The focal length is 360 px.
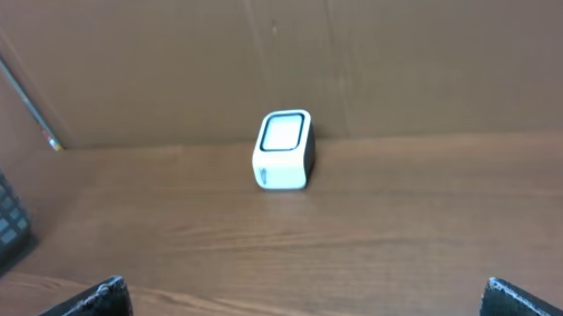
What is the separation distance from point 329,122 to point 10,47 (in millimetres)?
774

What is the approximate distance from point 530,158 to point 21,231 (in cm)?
82.3

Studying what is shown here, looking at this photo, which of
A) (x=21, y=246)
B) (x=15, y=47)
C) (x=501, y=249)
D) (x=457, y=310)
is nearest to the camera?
(x=457, y=310)

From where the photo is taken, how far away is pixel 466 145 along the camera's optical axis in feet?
1.927

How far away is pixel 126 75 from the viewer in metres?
0.812

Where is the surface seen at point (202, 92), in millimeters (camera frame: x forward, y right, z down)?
(769, -164, -136)

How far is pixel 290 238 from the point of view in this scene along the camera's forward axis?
0.512 meters

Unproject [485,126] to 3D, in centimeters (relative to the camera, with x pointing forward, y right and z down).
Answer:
(60.1, 35.2, -5.5)

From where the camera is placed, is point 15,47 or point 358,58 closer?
point 358,58

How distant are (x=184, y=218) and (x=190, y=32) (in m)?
0.349

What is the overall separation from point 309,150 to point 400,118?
0.183 m

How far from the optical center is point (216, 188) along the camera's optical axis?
669mm

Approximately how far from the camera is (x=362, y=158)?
63.2cm

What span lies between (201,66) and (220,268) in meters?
0.415

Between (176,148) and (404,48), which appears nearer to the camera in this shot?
(404,48)

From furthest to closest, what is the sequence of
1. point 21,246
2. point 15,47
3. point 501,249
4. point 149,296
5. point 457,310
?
point 15,47 → point 21,246 → point 149,296 → point 501,249 → point 457,310

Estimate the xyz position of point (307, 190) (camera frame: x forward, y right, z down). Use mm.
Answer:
(595, 43, 54)

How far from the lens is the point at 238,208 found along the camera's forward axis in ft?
1.972

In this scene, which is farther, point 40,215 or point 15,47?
point 15,47

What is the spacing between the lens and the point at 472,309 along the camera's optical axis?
0.357m

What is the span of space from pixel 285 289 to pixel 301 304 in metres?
0.030

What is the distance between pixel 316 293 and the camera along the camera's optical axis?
0.425 meters

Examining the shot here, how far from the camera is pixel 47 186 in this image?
849 millimetres
